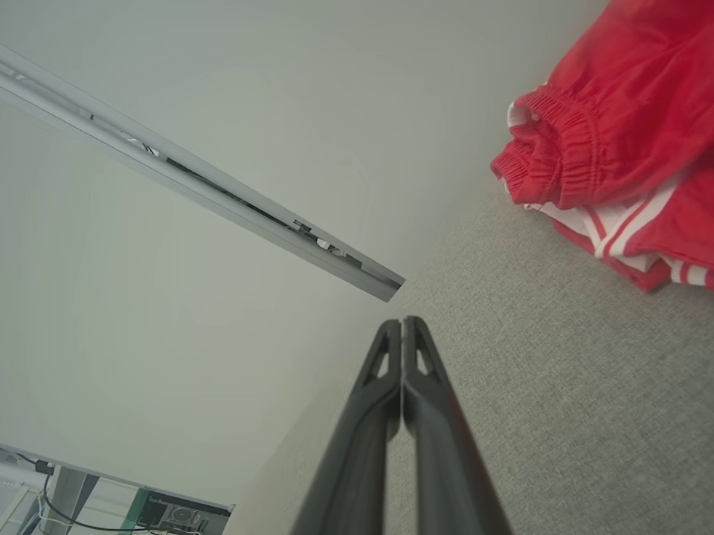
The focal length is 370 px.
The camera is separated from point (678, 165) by 0.164 m.
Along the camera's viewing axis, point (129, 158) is 0.680 m out.
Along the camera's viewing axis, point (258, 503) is 0.560 m out.
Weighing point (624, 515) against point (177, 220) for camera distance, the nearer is point (624, 515).
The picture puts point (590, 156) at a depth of 0.184 m.
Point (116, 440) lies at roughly 0.992 m from the camera.
